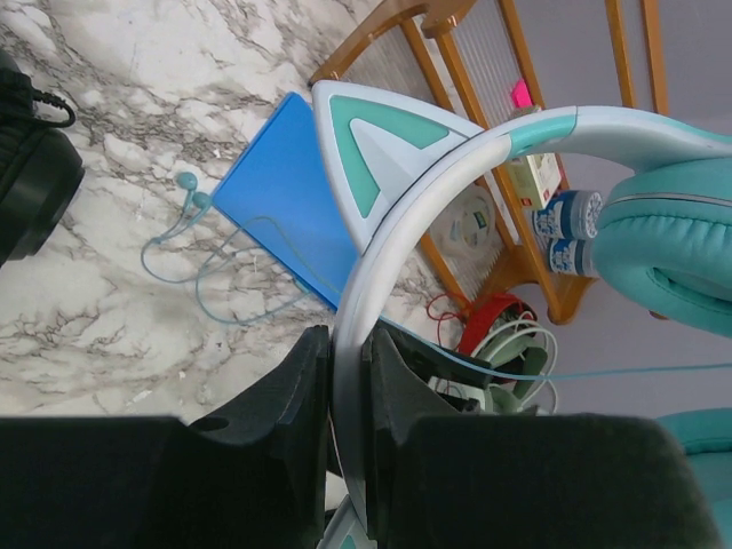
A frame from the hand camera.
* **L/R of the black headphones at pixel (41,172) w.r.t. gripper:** left
